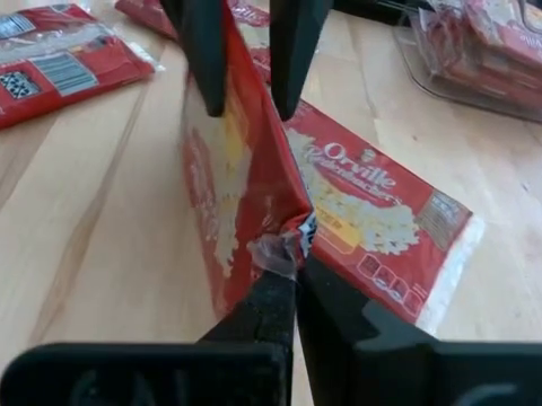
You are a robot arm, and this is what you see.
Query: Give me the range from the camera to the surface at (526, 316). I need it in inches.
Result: 9.0
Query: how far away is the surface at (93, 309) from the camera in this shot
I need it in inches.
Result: 6.4
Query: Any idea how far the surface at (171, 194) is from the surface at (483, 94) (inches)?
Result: 12.8
